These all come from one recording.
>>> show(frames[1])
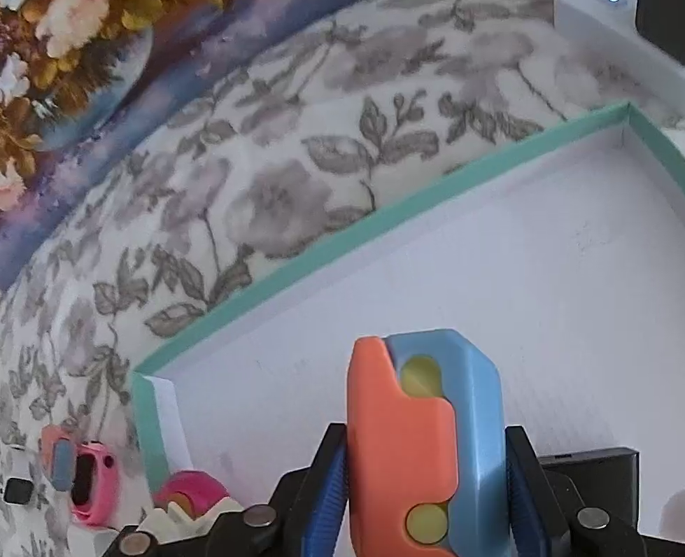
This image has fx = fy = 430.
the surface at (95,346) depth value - 30.0 centimeters
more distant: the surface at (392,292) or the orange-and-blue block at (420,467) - the surface at (392,292)
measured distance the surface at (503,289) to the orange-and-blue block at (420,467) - 10.6 centimeters
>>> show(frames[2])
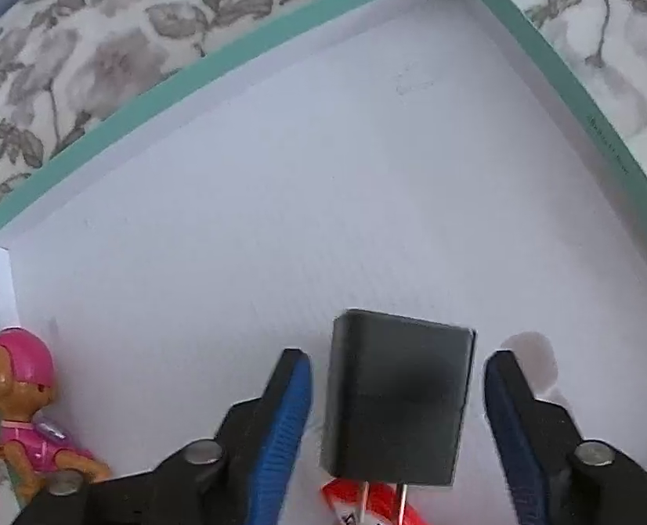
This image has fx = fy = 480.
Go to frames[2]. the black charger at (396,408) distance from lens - 13.1 centimeters
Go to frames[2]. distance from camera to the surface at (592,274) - 16.4 centimeters
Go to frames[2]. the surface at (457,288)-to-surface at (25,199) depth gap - 4.1 centimeters
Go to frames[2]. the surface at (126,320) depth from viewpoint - 20.9 centimeters
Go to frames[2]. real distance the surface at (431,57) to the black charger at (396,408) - 15.5 centimeters
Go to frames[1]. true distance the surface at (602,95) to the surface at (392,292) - 16.2 centimeters
